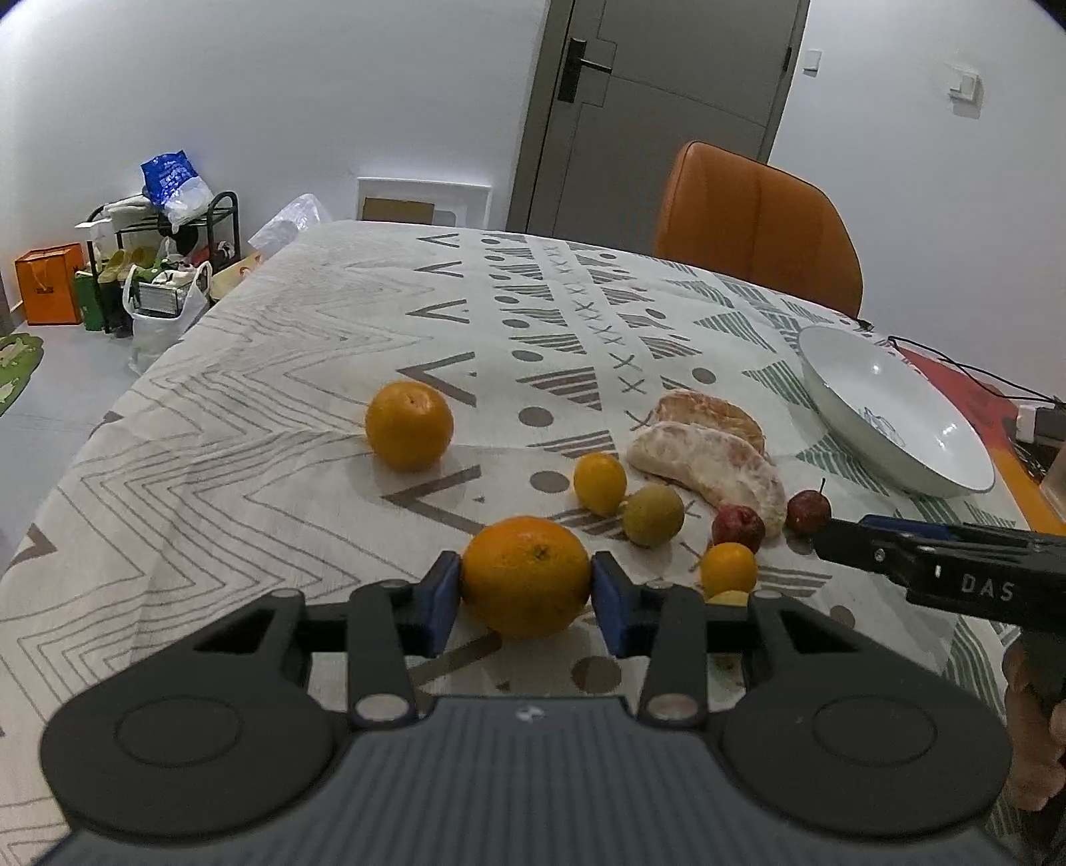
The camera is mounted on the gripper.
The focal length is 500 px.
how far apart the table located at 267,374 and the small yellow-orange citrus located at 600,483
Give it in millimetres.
~189 millimetres

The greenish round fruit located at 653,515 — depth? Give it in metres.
About 0.201 metres.

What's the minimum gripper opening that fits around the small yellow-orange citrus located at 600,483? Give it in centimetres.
I'd say 2.4 centimetres.

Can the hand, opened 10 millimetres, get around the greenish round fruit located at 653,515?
No.

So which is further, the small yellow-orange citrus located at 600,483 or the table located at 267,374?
the table

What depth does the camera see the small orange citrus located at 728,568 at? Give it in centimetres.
Its depth is about 18.4 centimetres.

